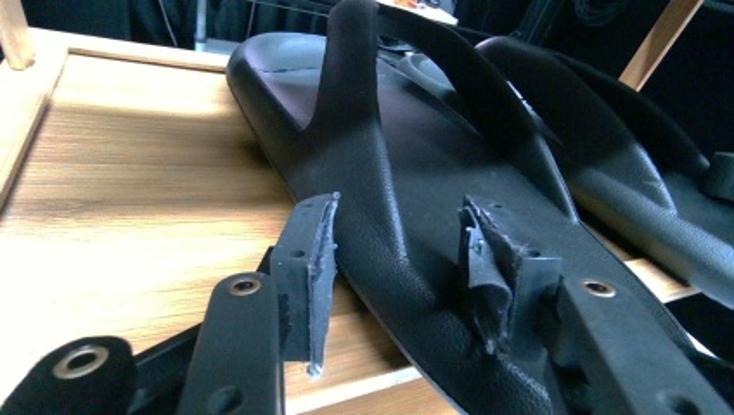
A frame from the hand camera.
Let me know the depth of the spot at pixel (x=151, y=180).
That's 140 mm.
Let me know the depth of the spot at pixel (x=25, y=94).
That's 154 mm.
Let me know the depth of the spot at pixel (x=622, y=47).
That's 1160 mm.
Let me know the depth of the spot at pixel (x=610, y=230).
That's 201 mm.
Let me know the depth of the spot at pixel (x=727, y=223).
That's 199 mm.
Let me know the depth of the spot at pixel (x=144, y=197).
That's 132 mm.
